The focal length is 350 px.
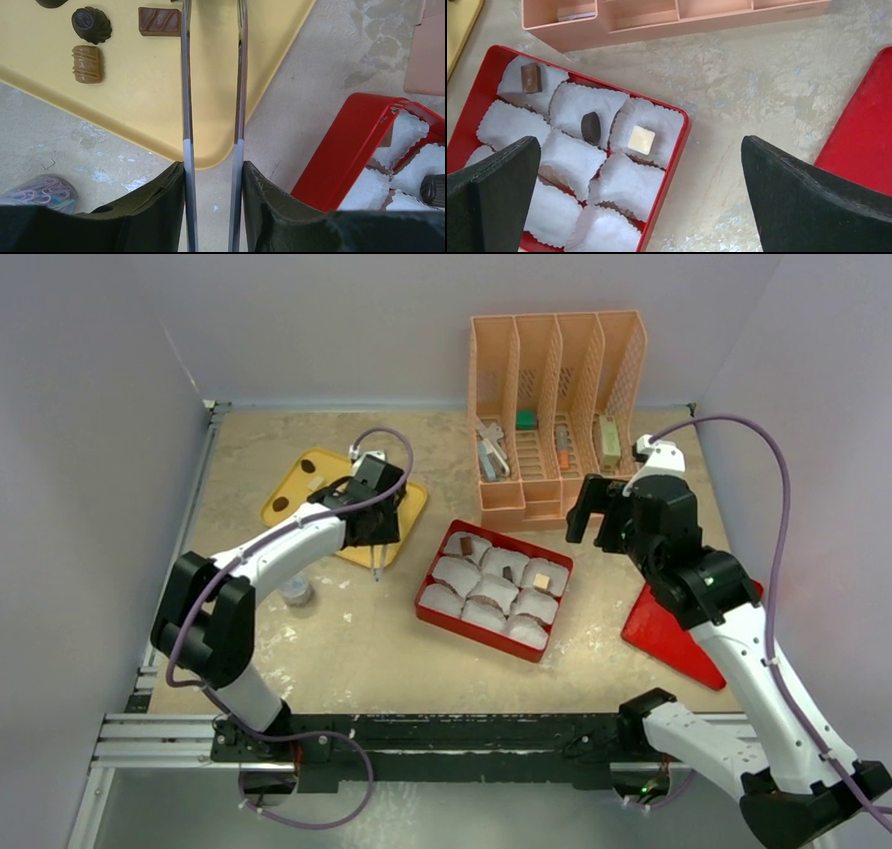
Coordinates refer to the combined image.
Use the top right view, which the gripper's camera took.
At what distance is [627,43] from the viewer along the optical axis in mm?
425

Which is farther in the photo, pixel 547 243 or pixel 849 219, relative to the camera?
pixel 547 243

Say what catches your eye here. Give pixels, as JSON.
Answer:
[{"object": "red box", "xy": [682, 149]}]

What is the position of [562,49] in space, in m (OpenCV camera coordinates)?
(-0.136, -0.096, 0.421)

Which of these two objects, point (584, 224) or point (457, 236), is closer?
point (457, 236)

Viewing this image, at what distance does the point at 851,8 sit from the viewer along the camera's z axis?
398 mm

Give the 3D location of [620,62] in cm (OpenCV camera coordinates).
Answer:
(-6.2, -8.0, 42.4)

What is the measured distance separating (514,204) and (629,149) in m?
0.28

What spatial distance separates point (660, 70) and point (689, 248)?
20.9 centimetres

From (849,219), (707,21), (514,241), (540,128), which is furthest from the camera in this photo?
(540,128)

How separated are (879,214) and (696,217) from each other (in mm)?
340

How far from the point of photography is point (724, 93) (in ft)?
1.33

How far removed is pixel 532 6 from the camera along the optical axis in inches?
14.47

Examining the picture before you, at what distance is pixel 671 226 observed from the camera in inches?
15.78

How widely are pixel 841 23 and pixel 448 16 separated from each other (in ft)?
1.68

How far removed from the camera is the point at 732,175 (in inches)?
15.66

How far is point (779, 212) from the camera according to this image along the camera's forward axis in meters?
0.11

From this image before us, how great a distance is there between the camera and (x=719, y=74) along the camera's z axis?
0.41 m
